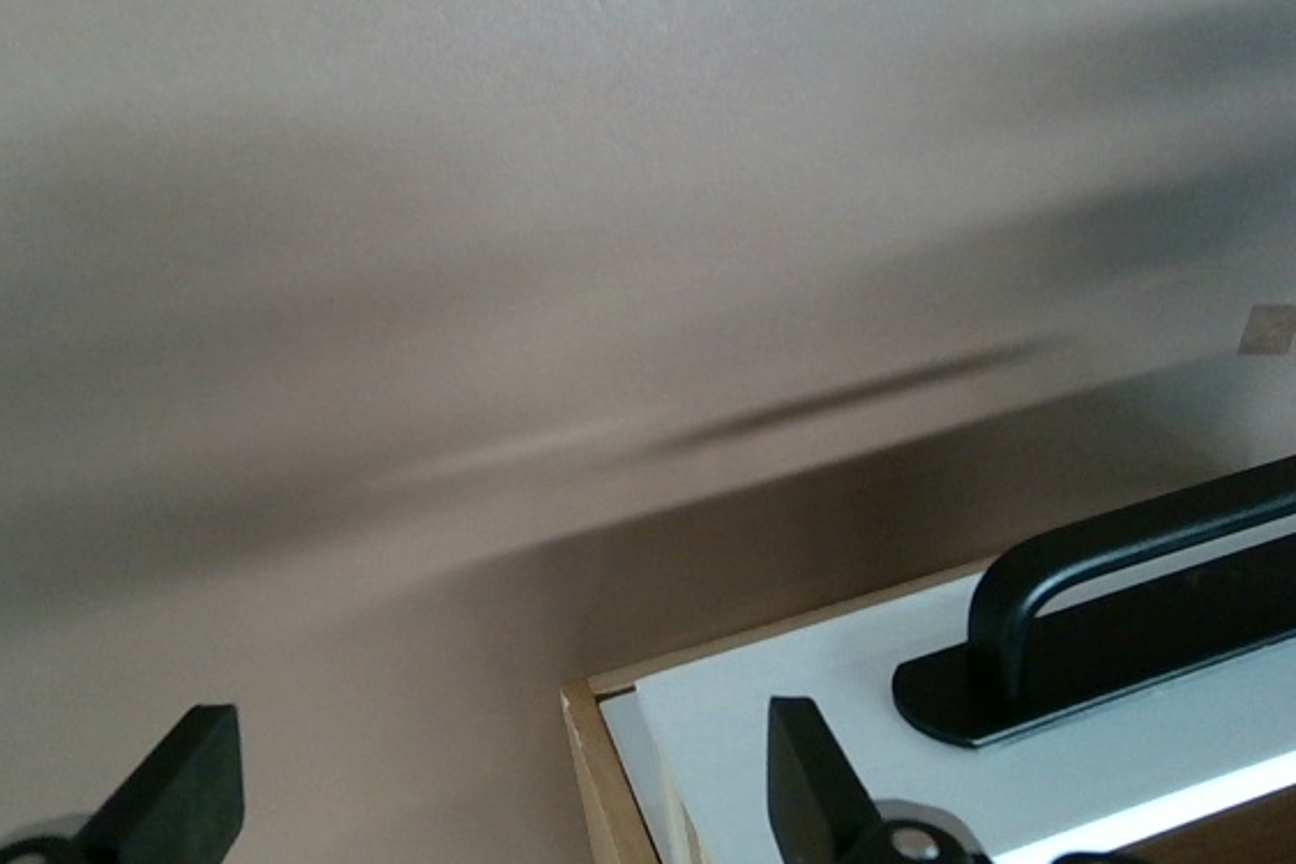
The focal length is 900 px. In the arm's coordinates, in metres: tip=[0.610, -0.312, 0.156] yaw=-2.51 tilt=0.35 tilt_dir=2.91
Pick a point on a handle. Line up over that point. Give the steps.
Handle: at (1135, 614)
Spot straight below the gripper: (425, 399)
Offset right in the picture ≈ 0.155 m
Offset up in the picture ≈ -0.015 m
Picture right, in the arm's axes = (cos(yaw), sin(yaw)) = (cos(-2.51), sin(-2.51)) = (-0.807, -0.590)
Picture up, in the arm's axes = (-sin(yaw), cos(yaw)) = (0.590, -0.807)
Move = offset right * picture right + offset up * picture up = 0.155 * (-0.807, -0.590) + (-0.015) * (0.590, -0.807) = (-0.134, -0.079) m
Goal = tip + move = (0.610, -0.312) + (-0.134, -0.079) = (0.476, -0.391) m
Distance to move = sqrt((-0.134)^2 + (-0.079)^2) = 0.156 m
Already lined up (within 0.02 m)? 0.156 >= 0.02, so no
